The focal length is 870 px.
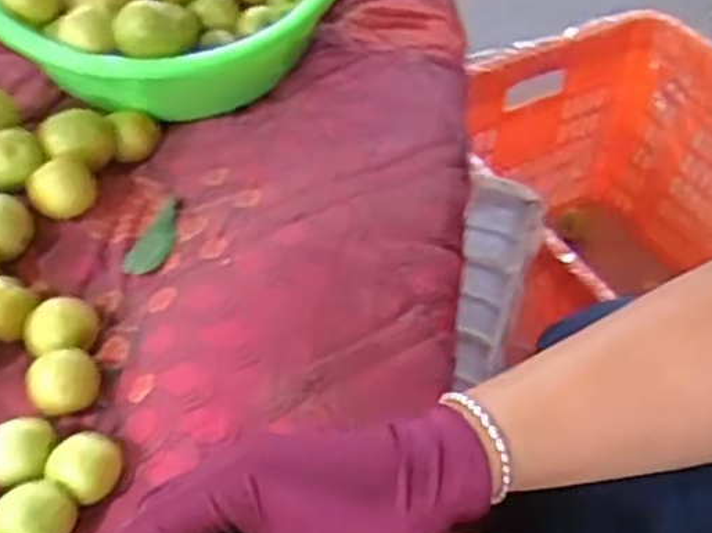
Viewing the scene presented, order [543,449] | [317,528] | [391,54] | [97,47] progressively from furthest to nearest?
[391,54] > [97,47] > [543,449] > [317,528]

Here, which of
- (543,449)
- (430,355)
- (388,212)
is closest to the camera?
(543,449)

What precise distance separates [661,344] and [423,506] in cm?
12.4

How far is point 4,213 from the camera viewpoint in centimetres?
56.8

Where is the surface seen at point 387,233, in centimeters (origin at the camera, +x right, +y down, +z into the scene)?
(2.0, -2.0, 55.0)

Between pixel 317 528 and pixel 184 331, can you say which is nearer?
pixel 317 528

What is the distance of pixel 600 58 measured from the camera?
3.539 ft

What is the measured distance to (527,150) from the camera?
1104 millimetres

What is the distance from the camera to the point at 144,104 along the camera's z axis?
65.3 centimetres

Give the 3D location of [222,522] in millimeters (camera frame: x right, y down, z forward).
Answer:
(-49, 93, 311)

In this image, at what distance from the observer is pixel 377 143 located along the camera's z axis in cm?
60.9

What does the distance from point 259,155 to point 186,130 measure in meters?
0.087

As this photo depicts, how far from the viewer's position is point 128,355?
0.521m

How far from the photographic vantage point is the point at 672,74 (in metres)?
1.078

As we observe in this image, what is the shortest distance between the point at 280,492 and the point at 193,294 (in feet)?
0.740

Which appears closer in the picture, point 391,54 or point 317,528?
point 317,528

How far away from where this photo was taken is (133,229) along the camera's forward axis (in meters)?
0.590

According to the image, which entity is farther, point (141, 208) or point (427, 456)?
point (141, 208)

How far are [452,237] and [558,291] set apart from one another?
1.042 feet

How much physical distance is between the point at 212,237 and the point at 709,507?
334mm

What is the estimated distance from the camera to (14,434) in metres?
0.464

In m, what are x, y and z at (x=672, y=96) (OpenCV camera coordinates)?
(0.396, -0.210, 1.096)

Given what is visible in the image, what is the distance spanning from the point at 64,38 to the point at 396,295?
29.0 centimetres
